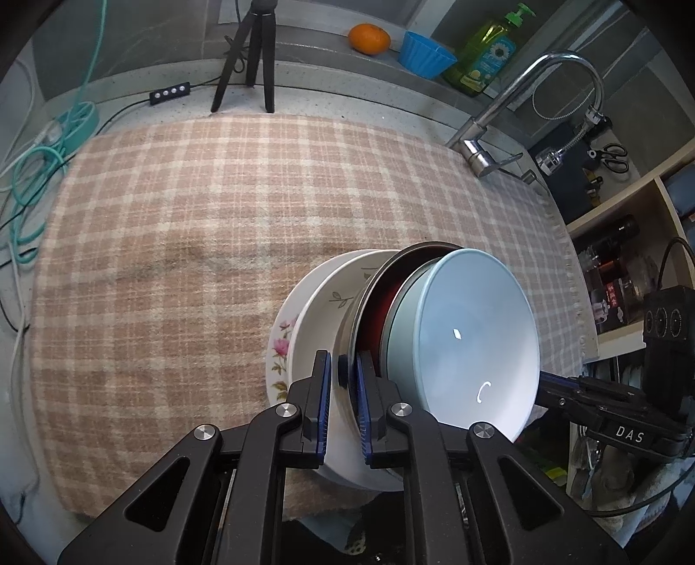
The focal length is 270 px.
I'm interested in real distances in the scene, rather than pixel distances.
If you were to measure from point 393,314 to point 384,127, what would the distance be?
0.408 meters

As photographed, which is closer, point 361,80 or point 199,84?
point 199,84

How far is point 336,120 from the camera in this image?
309 mm

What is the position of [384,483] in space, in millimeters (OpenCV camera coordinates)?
(27, 127, 138)

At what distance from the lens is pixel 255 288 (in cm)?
21.0

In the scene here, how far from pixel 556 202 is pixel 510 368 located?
2.152 feet

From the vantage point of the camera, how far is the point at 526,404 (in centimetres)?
12.0

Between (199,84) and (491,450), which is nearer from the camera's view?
(491,450)

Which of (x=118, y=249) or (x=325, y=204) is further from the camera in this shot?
(x=325, y=204)

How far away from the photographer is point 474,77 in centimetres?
37.1

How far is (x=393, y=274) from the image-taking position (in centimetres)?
13.2

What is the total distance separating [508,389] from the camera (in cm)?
12.9

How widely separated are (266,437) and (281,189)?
0.763 ft

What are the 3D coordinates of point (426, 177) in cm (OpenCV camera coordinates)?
(11.5, -15.1, 33.1)

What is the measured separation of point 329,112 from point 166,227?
31.5 cm

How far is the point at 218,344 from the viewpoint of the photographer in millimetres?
186

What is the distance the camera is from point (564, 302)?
39.4cm

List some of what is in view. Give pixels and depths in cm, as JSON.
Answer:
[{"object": "pink-and-cream checked cloth", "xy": [217, 209], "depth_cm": 21.7}, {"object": "pale blue glazed bowl", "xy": [469, 343], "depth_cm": 13.4}, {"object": "steel tap", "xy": [499, 103], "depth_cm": 28.0}]
